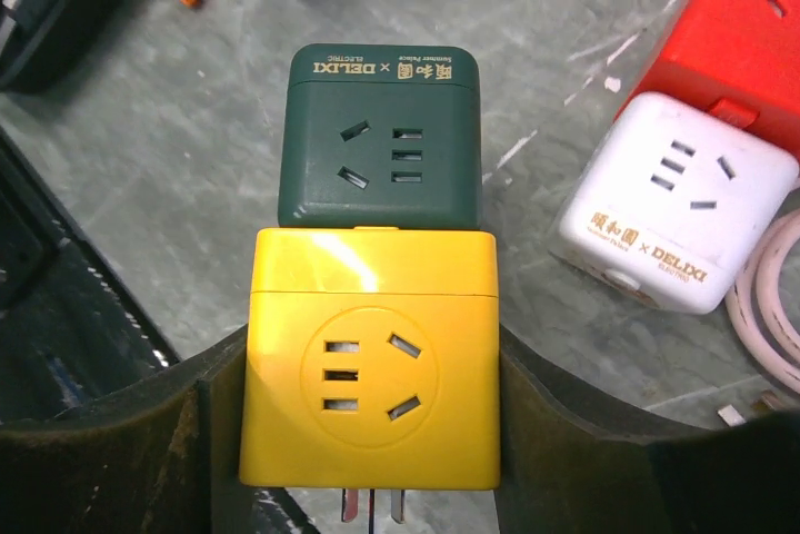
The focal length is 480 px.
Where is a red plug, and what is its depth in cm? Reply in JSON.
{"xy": [756, 61], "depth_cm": 14.2}
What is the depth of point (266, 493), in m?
0.260
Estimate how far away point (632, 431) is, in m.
0.063
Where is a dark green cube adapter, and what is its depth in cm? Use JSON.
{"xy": [382, 169], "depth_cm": 12.5}
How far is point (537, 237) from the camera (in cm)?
22.2
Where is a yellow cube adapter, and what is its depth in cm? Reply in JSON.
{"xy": [372, 386], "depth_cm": 10.9}
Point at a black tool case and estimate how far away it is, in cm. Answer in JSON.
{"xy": [36, 316], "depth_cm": 29.0}
